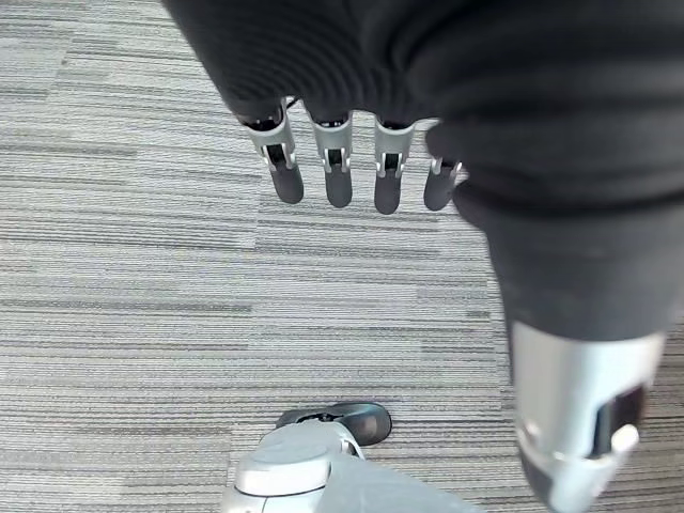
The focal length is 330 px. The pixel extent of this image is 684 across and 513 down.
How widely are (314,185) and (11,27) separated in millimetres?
652

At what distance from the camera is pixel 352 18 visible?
0.206ft

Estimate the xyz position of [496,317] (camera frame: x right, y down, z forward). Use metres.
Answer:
(0.241, 0.068, 0.551)

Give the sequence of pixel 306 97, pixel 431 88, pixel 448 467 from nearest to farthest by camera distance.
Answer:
1. pixel 431 88
2. pixel 306 97
3. pixel 448 467

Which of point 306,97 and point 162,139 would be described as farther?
point 162,139

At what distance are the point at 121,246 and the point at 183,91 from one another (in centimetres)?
30.3

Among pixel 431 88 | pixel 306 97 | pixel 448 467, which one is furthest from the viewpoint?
pixel 448 467

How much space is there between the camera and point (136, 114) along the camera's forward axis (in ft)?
1.928

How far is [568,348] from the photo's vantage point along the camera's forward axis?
0.064 m

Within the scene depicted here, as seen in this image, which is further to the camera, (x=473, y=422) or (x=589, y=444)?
(x=473, y=422)

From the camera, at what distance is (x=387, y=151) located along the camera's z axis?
155 mm

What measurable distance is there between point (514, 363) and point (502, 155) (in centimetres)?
4.8

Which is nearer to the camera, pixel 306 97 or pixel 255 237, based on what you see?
pixel 306 97

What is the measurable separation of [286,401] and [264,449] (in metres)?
0.220

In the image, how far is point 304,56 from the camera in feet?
0.236

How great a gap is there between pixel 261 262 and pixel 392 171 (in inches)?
16.06

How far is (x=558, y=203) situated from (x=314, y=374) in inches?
19.08

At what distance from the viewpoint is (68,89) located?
23.16 inches

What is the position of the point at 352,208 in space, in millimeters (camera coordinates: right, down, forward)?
(5, -118, 587)

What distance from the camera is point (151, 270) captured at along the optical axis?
20.66 inches

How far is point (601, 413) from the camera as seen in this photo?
0.227 ft

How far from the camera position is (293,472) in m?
0.221

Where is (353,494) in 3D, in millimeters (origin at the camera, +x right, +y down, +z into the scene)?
(2, 116, 180)
